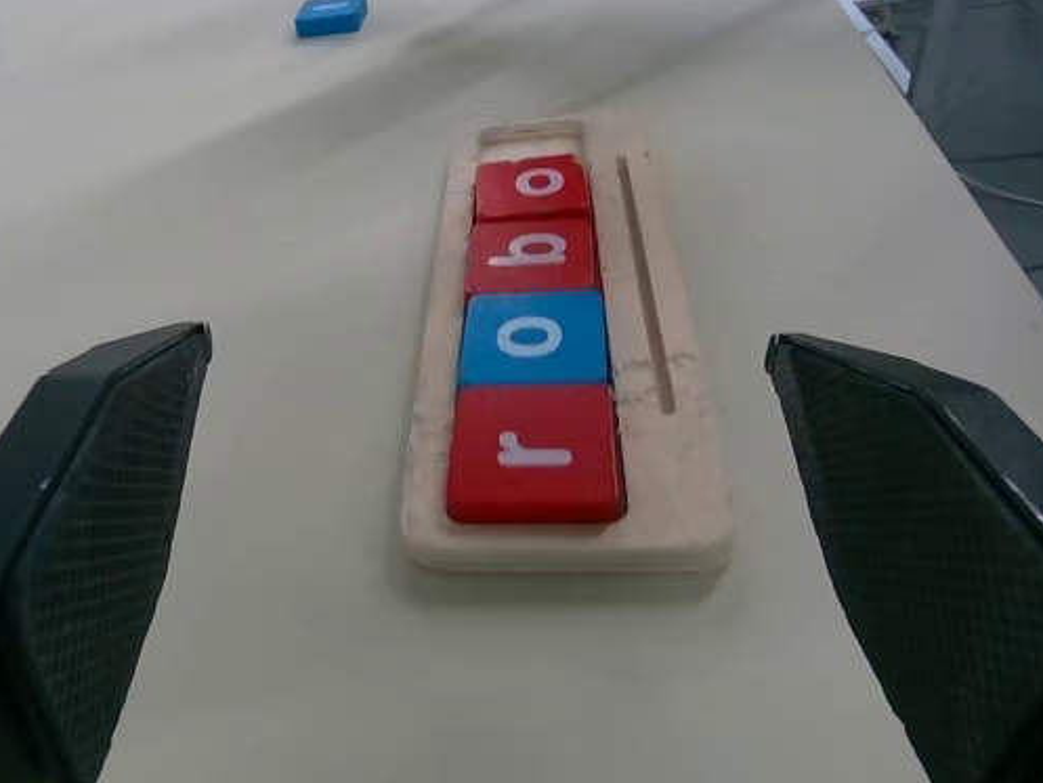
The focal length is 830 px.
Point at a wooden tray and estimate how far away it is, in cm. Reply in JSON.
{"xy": [674, 530], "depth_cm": 16.0}
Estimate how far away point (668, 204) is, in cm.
25.7
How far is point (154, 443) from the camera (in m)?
0.081
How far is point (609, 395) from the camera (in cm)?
18.1
